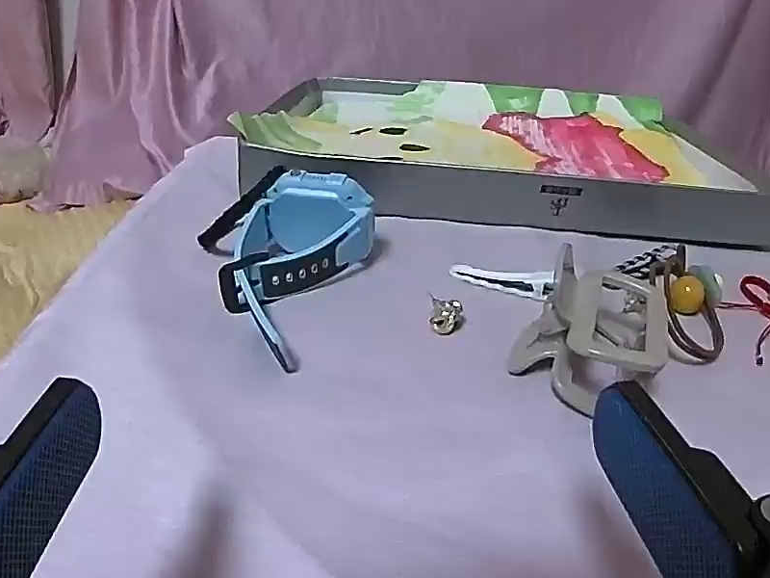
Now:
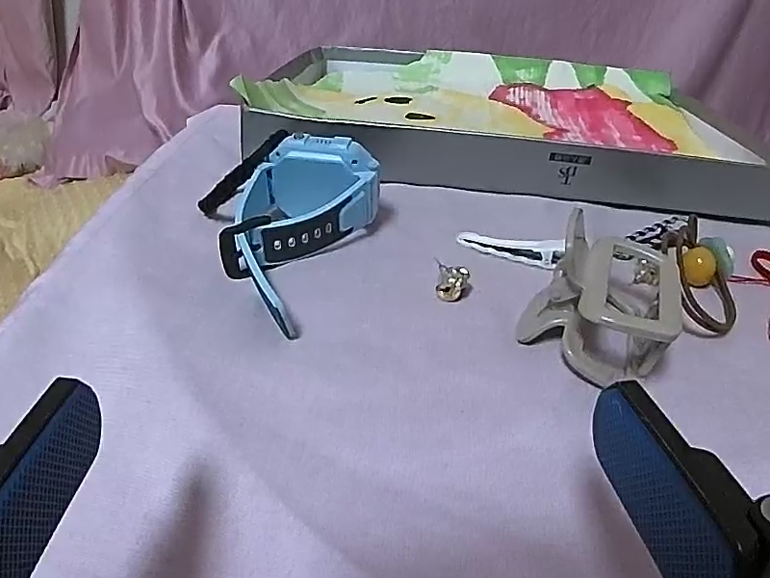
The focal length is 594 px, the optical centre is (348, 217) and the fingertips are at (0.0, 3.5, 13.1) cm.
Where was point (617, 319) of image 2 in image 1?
[605, 351]
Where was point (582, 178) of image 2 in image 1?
[573, 209]
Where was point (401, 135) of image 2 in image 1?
[395, 170]
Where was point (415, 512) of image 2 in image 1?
[411, 538]
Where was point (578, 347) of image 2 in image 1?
[568, 378]
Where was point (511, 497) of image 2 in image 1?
[506, 523]
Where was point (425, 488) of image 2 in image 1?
[422, 516]
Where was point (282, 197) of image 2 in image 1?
[280, 232]
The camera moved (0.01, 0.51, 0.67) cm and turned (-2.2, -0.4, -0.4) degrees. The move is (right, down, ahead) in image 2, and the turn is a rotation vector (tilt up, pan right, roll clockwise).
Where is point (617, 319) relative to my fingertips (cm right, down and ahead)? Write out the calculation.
Match in image 1: (605, 351)
Lens distortion: large, but it has little effect on this depth
Corrected for the turn = (605, 351) rotated by (2.2, 0.4, 0.4) degrees = (607, 329)
Disparity in x = 607 - 617 = -10 px
Pixels from centre = 607 - 348 = 259 px
Depth = (focal length * move right - pixels from centre * move ahead) / disparity = (594 * 0.01 - 259 * 0.67) / (-10) = (5.94 - 173.53) / (-10) = -167.59 / (-10) = 16.8 cm
Right of the camera ≈ 8.3 cm
Down from the camera ≈ 3.1 cm
From the fingertips = (right, down, depth) - fingertips = (8.3, 3.1, 16.8) - (0.0, 3.5, 13.1) = (8.3, -0.4, 3.7) cm
Would closing now pinch that exact spot? no
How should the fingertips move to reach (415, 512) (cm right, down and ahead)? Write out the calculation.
Match in image 1: (411, 538)
Lens distortion: too large to triangulate
Depth ≈ 13.9 cm
Right of the camera ≈ 1.7 cm
Down from the camera ≈ 7.6 cm
From the fingertips = (right, down, depth) - fingertips = (1.7, 7.6, 13.9) - (0.0, 3.5, 13.1) = (1.7, 4.1, 0.8) cm
Would closing now pinch that exact spot? no
